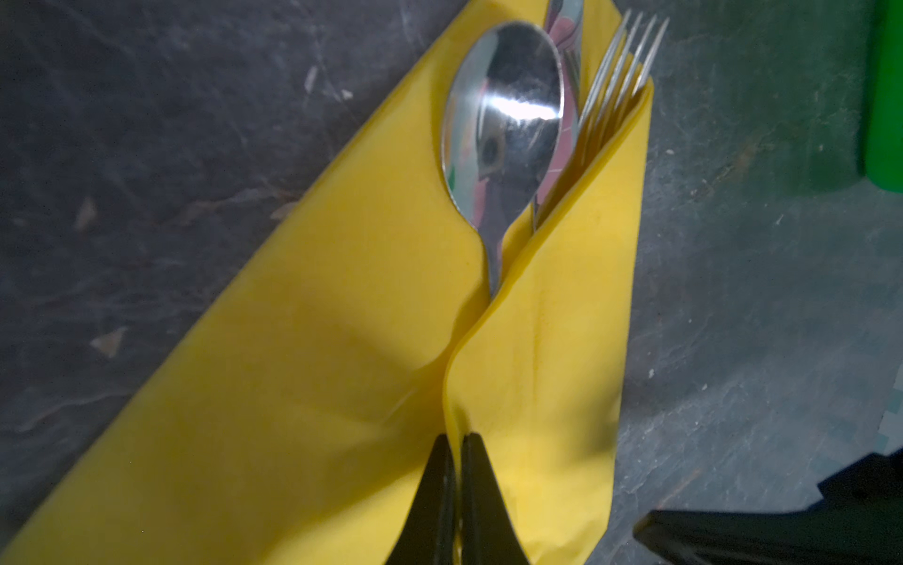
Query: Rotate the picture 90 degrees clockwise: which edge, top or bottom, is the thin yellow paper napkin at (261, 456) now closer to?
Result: Top.
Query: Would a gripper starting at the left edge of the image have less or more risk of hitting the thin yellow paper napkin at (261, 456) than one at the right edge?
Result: More.
